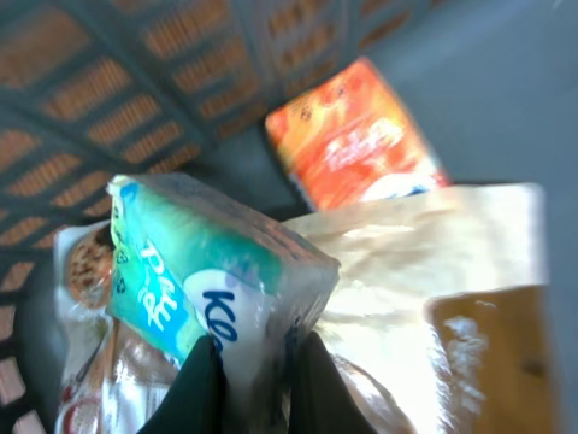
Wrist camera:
### Depth reading at the orange packet at x=351, y=144? A rough figure will do.
roughly 159 mm

### What's the minimum gripper opening that fits around the orange packet at x=351, y=144? A rough figure will do.
roughly 51 mm

